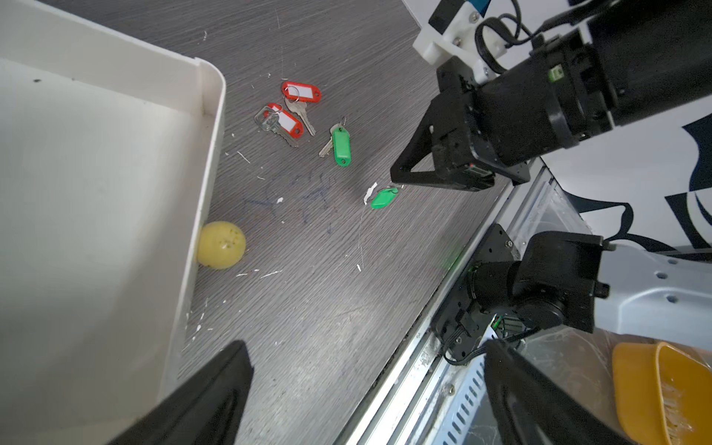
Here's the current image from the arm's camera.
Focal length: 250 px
How far is the yellow ball at (222, 251) from where the fingertips are?
Roughly 0.106 meters
